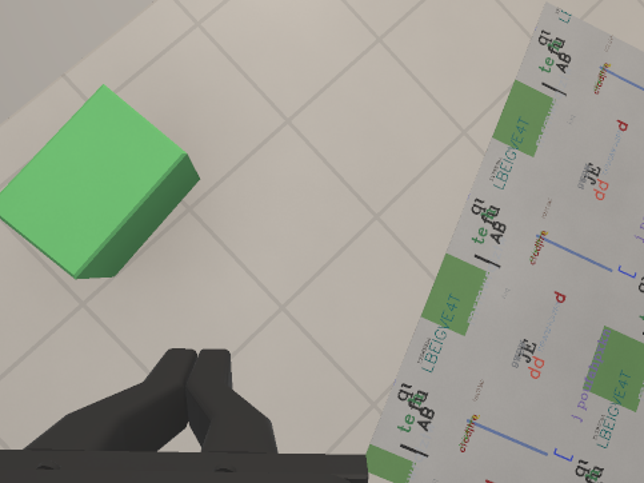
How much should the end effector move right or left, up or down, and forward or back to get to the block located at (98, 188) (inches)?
left by 1.2 inches, up by 2.0 inches, forward by 0.5 inches
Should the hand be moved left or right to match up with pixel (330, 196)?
right
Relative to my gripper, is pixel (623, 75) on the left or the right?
right
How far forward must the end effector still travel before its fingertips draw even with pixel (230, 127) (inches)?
2.7 inches
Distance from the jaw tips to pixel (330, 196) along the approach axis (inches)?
2.5 inches
